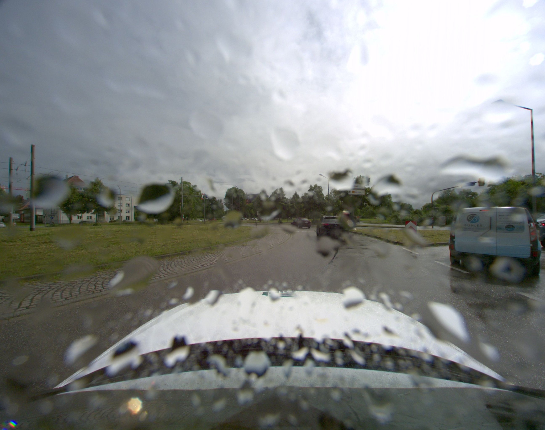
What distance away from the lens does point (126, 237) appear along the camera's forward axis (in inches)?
443

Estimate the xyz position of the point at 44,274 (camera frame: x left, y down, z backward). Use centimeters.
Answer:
(527, 136, -462)

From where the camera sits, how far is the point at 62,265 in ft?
16.6

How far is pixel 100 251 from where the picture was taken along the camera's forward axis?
7088mm

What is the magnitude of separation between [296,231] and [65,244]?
15.7 m

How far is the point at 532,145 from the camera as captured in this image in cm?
1551

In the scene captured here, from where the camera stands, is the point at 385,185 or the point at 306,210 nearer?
the point at 306,210

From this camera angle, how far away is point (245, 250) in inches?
347

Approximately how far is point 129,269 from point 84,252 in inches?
125

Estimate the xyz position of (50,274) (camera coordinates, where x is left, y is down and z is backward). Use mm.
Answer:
(5185, 1377, -4681)

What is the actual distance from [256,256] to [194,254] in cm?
221

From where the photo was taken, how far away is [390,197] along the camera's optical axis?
6180 centimetres

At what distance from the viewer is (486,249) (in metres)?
5.65

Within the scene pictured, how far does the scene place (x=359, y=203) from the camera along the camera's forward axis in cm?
3715

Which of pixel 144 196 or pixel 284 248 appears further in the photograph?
pixel 144 196

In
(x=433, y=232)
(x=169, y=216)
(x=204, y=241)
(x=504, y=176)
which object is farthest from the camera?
(x=169, y=216)

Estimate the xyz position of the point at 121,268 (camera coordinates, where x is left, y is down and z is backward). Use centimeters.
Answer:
(414, 144, -547)

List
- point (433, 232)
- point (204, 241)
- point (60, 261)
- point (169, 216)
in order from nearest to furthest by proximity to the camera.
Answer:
point (60, 261), point (204, 241), point (433, 232), point (169, 216)

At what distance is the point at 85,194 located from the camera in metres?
49.3

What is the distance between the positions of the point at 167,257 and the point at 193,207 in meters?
62.0

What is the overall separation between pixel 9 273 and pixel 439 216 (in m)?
15.1

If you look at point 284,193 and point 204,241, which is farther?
point 284,193

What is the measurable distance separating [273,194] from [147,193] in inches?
1656
